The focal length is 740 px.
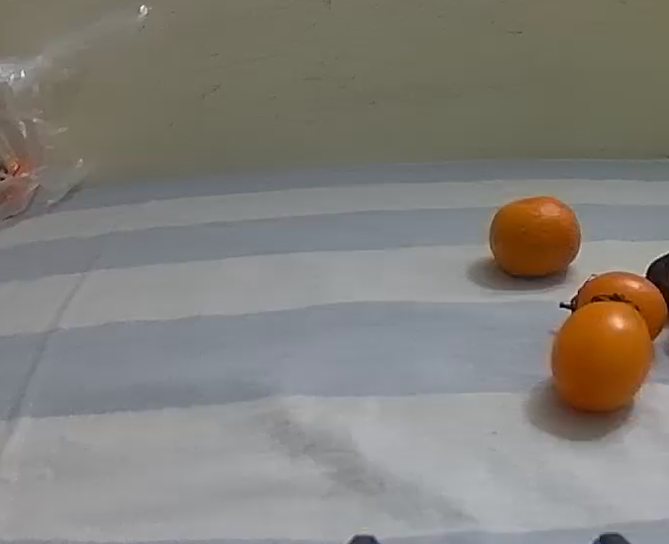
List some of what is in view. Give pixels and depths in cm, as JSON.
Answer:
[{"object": "mandarin", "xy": [535, 235], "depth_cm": 28.6}]

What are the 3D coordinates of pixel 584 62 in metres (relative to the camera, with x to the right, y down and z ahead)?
(0.166, -0.150, 0.480)

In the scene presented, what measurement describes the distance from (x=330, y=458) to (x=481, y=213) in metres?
0.207

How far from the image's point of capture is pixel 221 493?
193 millimetres

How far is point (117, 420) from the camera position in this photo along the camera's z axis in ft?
0.748

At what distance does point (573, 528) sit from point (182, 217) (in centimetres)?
30.1

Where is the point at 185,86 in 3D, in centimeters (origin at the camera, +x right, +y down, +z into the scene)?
(-10.5, -12.7, 48.9)

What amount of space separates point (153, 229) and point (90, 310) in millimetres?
96

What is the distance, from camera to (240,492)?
192 millimetres

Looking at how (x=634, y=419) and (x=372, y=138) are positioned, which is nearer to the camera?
(x=634, y=419)

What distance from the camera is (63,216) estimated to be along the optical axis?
0.440 meters

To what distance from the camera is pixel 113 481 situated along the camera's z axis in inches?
7.92

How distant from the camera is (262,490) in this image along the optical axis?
0.192 meters

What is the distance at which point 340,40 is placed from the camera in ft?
1.567

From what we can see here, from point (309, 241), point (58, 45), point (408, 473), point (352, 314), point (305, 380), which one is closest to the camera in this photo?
point (408, 473)

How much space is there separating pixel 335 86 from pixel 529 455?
0.350 meters

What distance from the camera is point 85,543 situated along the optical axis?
7.03 inches

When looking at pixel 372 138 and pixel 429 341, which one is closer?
pixel 429 341
